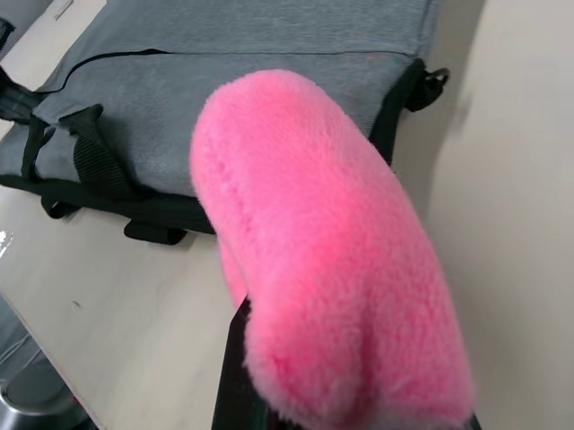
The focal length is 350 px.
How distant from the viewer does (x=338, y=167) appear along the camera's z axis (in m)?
0.061

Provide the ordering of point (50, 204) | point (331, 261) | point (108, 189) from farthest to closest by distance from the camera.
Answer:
point (50, 204) > point (108, 189) > point (331, 261)

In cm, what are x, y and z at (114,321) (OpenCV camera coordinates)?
(-9.4, 5.9, 19.0)

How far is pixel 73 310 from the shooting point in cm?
21.0

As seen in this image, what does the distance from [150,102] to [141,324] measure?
0.118 m

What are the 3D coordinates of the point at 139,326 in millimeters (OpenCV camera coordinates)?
(-75, 58, 179)

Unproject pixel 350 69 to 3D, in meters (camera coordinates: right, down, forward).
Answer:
(0.026, -0.057, 0.140)

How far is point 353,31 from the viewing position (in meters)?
0.150

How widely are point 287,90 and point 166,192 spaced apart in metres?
0.122

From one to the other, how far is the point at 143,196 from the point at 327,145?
14.8 cm

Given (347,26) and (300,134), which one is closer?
(300,134)

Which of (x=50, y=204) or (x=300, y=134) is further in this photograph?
(x=50, y=204)

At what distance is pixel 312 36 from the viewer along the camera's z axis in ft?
0.526

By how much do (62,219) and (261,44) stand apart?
190 mm

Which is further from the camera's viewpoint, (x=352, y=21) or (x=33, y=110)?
(x=33, y=110)

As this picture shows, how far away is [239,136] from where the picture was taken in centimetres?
6.7

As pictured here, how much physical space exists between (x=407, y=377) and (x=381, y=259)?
0.019 metres

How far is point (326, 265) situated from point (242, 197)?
2.0 centimetres

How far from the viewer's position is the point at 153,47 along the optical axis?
0.216 metres

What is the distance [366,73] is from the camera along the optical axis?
13.5cm

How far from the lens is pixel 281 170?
0.062m

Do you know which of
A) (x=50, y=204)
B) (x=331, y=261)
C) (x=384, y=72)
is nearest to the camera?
(x=331, y=261)

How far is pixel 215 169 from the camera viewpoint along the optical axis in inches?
2.64
